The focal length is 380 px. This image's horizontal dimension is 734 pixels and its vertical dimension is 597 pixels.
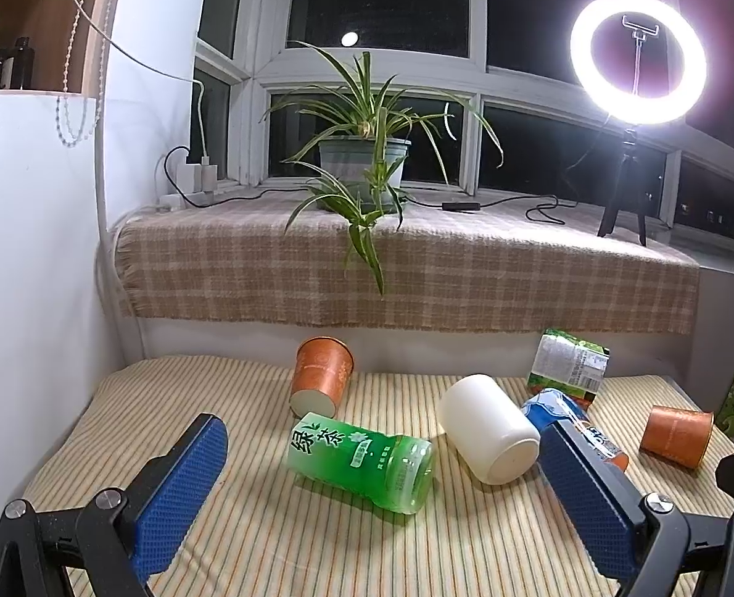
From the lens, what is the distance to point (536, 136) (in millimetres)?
1135

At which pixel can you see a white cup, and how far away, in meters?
[488,436], 0.306 meters

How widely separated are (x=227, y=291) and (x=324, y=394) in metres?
0.204

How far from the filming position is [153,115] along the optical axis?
53.7cm

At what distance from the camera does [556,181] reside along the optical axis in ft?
3.908

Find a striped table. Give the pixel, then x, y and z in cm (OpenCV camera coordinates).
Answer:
(379, 589), at (0.7, 21.1, 21.7)

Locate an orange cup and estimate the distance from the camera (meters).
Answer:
[321, 376], 0.404 meters

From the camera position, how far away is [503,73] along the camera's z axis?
1.032 m

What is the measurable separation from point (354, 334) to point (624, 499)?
45.5cm

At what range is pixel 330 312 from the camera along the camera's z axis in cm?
49.5

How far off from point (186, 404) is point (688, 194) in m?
1.912

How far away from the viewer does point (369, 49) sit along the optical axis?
1.031 meters

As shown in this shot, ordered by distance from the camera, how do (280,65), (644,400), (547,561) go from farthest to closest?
(280,65), (644,400), (547,561)

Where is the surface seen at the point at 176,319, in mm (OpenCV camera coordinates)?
(-279, 28, 505)

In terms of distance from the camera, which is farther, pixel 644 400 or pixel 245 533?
pixel 644 400

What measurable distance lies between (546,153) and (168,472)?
1.388m

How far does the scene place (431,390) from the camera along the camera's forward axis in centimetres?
47.5

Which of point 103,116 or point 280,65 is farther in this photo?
point 280,65

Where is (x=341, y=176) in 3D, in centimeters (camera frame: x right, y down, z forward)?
(-3.9, -18.5, 55.3)

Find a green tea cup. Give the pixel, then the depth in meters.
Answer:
(361, 463), 0.282 meters

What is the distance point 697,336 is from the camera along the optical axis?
1.718 feet
